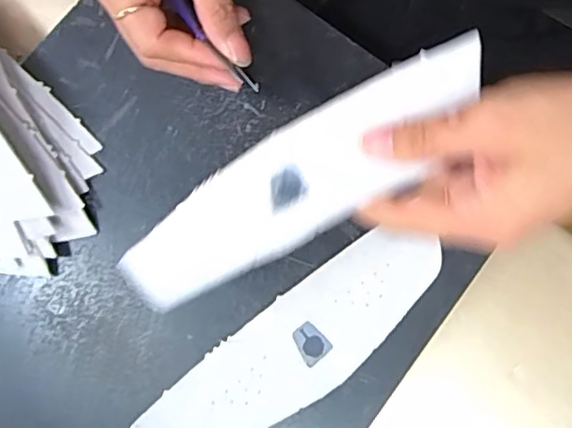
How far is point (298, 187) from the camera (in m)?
0.247
